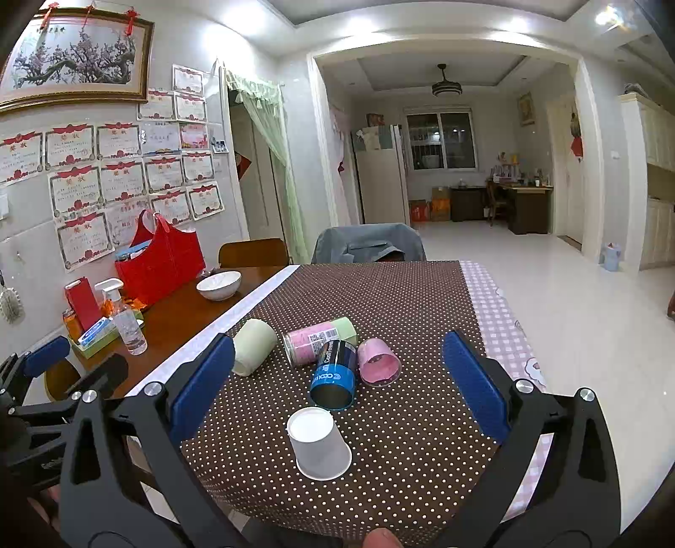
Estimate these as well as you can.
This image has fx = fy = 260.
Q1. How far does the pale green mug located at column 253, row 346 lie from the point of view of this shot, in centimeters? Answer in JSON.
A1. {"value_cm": 45.4}

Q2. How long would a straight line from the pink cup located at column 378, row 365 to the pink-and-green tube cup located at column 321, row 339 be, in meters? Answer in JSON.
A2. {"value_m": 0.116}

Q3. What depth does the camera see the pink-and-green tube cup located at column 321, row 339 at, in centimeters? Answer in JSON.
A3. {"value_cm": 45.1}

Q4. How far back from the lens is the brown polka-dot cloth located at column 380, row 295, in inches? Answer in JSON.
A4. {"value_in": 27.7}

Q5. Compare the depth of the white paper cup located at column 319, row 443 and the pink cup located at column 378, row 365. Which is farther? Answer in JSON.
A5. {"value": "pink cup"}

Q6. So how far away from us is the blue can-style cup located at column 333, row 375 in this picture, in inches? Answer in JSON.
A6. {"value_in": 13.8}

